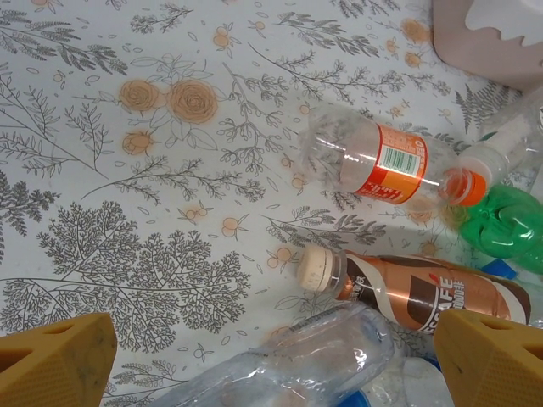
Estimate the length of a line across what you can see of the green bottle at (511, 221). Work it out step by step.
Actual span ≈ 6.0 cm
Opposite edges: (498, 257), (523, 192)
Span in the image = sqrt((523 - 498)^2 + (257 - 192)^2) = 70 px
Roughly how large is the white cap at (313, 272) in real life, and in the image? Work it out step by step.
Actual span ≈ 3.2 cm
Opposite edges: (307, 289), (324, 248)
Span in the image = sqrt((324 - 307)^2 + (289 - 248)^2) = 44 px
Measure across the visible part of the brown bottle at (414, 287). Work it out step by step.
Actual span ≈ 5.1 cm
Opposite edges: (405, 326), (423, 257)
Span in the image = sqrt((423 - 405)^2 + (326 - 257)^2) = 71 px
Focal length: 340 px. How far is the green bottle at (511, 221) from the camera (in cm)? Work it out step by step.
Depth = focal length * actual span / span in the image = 340 * 6.0 / 70 = 29.1 cm
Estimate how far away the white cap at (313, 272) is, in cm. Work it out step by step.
Depth = focal length * actual span / span in the image = 340 * 3.2 / 44 = 24.7 cm
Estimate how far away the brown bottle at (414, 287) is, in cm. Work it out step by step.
Depth = focal length * actual span / span in the image = 340 * 5.1 / 71 = 24.4 cm
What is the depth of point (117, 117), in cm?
25.0
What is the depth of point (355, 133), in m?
0.242
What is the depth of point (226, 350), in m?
0.235
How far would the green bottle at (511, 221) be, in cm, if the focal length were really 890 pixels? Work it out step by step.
Depth = focal length * actual span / span in the image = 890 * 6.0 / 70 = 76.3 cm
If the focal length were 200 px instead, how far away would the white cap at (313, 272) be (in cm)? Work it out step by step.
Depth = focal length * actual span / span in the image = 200 * 3.2 / 44 = 14.5 cm
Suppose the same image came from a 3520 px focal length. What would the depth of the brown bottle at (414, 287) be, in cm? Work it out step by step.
Depth = focal length * actual span / span in the image = 3520 * 5.1 / 71 = 252.8 cm
